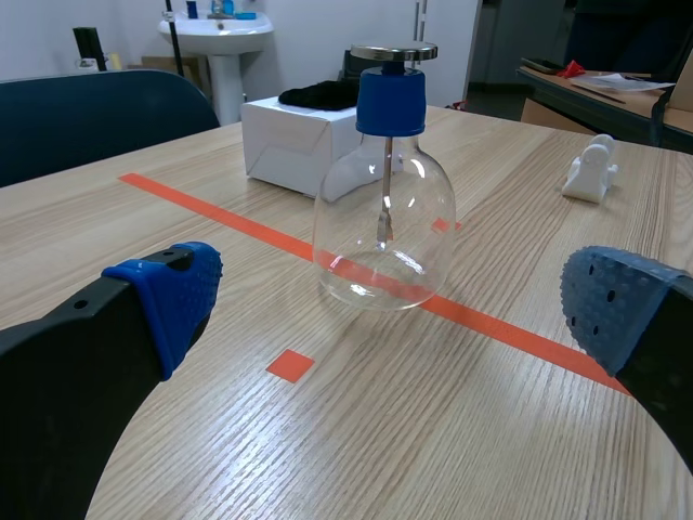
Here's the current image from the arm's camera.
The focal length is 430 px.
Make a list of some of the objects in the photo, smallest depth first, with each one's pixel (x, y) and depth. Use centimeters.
clear glass bottle: [384, 225]; 24.6 cm
white box: [293, 147]; 40.8 cm
black fuzzy cloth: [324, 95]; 42.2 cm
white figurine: [592, 173]; 43.2 cm
dark blue chair: [52, 125]; 51.4 cm
white pedestal sink: [223, 41]; 200.8 cm
cardboard box: [191, 65]; 222.8 cm

